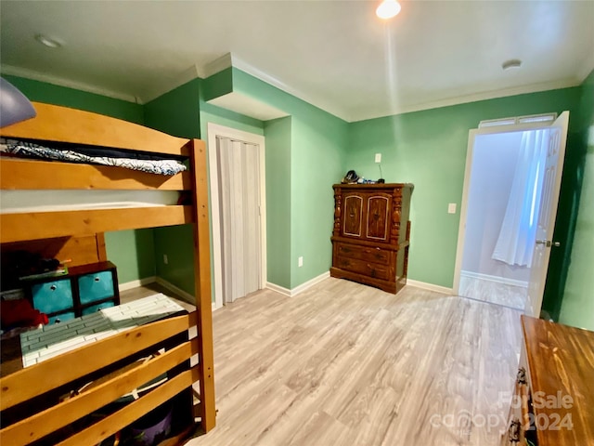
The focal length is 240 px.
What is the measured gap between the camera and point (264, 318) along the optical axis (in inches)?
90.7

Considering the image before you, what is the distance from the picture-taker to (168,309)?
1.20 m

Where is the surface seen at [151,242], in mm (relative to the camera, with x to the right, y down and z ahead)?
(-1916, 251, 3115)

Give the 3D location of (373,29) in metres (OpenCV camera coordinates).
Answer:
(0.52, -1.31, 1.59)

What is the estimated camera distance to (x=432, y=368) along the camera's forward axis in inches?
66.4

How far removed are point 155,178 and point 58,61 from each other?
2172 millimetres

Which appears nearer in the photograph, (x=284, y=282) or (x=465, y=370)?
(x=465, y=370)

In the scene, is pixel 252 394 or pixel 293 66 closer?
pixel 252 394

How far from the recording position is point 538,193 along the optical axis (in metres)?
3.05

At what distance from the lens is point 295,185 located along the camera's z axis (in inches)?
107

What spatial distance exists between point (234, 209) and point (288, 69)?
57.1 inches

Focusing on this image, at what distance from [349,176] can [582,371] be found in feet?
9.28

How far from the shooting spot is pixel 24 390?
0.74 m

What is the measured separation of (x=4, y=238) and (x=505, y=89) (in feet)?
12.2

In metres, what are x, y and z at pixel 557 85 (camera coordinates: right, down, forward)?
(2.46, -1.29, 2.23)

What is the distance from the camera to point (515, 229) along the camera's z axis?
325 cm

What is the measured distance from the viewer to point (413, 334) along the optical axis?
2.08 meters

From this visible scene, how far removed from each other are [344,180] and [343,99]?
1018mm

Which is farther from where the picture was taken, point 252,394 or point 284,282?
point 284,282

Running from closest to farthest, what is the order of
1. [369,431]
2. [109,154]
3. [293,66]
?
[109,154] → [369,431] → [293,66]

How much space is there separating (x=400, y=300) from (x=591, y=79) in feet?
8.16

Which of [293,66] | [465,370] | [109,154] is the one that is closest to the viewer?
[109,154]

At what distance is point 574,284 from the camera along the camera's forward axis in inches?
69.4
